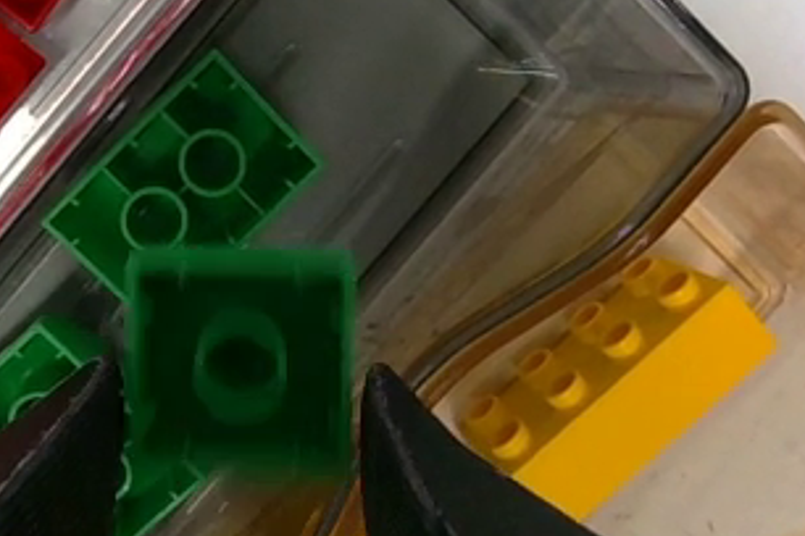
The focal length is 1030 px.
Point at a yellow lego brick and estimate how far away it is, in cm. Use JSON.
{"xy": [593, 405], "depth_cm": 21.4}
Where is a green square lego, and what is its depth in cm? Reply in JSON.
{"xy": [238, 382], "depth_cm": 14.3}
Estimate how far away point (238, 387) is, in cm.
14.3
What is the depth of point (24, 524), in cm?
9.3
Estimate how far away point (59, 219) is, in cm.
20.0
